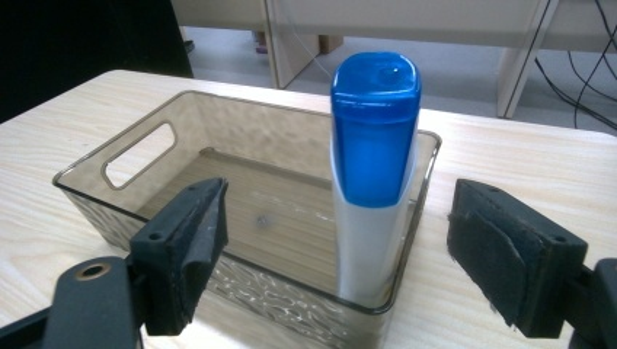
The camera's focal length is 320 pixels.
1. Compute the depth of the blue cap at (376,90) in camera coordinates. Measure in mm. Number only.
103
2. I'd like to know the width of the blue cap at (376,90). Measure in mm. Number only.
27
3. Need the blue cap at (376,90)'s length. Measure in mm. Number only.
59
